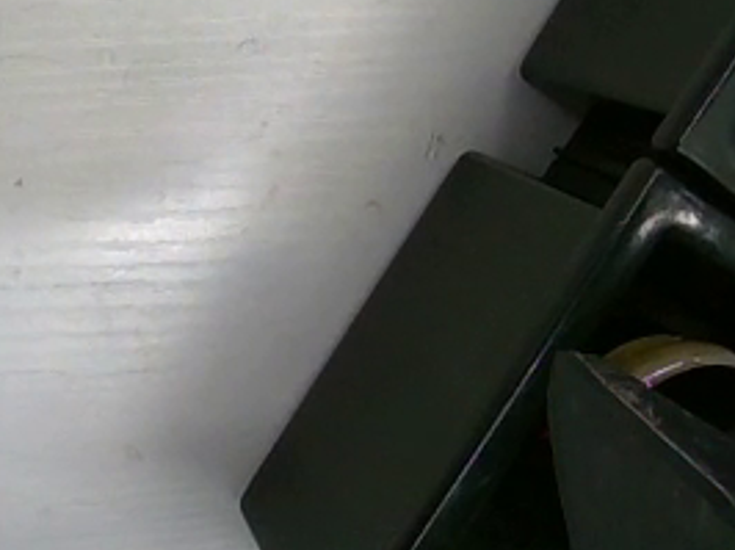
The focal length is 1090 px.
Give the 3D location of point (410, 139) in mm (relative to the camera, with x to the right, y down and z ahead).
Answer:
(10, -31, 248)

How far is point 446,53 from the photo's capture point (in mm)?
245

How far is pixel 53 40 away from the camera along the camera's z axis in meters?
0.214

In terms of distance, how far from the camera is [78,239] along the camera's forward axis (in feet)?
0.748

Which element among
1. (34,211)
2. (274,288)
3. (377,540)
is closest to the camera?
(377,540)

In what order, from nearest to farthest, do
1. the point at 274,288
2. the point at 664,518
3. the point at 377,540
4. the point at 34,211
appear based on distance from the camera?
the point at 664,518, the point at 377,540, the point at 34,211, the point at 274,288

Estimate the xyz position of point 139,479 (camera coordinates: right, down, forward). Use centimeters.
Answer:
(-5.3, 4.7, 25.0)

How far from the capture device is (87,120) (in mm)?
221

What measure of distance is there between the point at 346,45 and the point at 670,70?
7.0cm

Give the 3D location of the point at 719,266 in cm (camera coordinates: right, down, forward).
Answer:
(6.1, -0.2, 19.2)

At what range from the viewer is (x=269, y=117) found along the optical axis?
0.235 metres

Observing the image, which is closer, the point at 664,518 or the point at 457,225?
the point at 664,518

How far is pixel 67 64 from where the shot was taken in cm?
21.6

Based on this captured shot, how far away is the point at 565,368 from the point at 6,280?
0.130 m

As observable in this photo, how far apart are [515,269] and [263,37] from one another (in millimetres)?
74

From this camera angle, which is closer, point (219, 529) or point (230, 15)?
point (230, 15)

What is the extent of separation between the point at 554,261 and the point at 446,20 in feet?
0.243

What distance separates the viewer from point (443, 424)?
0.653 ft

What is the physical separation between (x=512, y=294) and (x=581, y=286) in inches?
0.73

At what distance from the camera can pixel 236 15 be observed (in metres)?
0.226

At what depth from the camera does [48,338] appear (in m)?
0.232

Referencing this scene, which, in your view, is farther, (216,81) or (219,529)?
(219,529)

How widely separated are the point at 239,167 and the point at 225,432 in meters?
0.063
